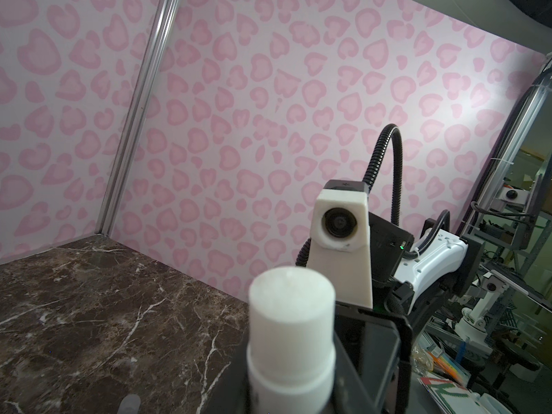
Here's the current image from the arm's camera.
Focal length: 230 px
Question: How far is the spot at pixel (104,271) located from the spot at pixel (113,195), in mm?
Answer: Roughly 247 millimeters.

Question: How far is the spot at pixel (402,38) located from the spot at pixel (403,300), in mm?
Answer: Roughly 698 millimeters.

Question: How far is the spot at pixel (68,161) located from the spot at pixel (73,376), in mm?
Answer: Roughly 456 millimeters.

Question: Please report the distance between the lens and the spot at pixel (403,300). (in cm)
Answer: Roughly 26.2 centimeters.

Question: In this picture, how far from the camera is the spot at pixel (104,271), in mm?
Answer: Roughly 595 millimeters.

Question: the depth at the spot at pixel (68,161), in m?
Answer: Roughly 0.594 meters.

